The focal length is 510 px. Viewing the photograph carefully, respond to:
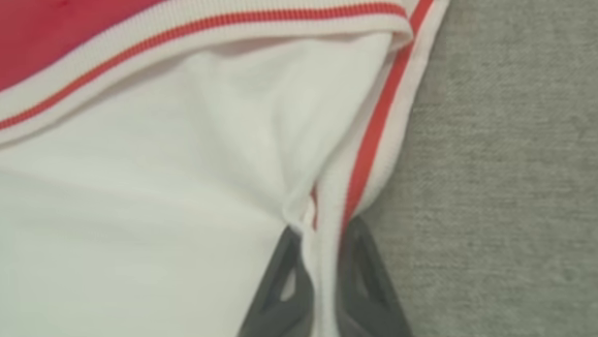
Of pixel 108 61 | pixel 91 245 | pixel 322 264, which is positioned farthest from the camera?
pixel 108 61

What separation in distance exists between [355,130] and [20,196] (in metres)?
0.078

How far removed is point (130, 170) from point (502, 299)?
0.084 m

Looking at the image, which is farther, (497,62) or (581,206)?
(497,62)

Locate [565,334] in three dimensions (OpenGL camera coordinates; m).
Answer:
(0.048, -0.030, -0.089)

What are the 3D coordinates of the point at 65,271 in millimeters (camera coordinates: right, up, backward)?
(-49, -21, -107)

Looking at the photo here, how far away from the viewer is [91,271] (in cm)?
10.6

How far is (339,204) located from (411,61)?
48 mm

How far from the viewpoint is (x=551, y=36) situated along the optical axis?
0.425 feet

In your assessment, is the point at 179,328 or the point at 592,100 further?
the point at 592,100

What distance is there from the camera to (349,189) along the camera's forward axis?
10.1cm

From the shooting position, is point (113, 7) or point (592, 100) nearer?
point (592, 100)

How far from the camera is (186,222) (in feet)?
0.357

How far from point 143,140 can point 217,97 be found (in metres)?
0.020

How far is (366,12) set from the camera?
124mm

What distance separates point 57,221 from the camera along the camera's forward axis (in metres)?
0.113

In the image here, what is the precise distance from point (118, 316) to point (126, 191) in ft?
0.093

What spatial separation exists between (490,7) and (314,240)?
0.089 metres

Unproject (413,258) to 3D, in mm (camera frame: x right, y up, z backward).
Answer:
(23, -18, -100)

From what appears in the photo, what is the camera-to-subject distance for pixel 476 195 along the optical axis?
10.6 centimetres

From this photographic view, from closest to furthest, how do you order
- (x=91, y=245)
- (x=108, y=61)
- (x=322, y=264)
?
(x=322, y=264) → (x=91, y=245) → (x=108, y=61)

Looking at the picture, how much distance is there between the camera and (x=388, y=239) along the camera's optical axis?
0.338 ft

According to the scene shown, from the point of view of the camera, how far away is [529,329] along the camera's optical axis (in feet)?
0.296
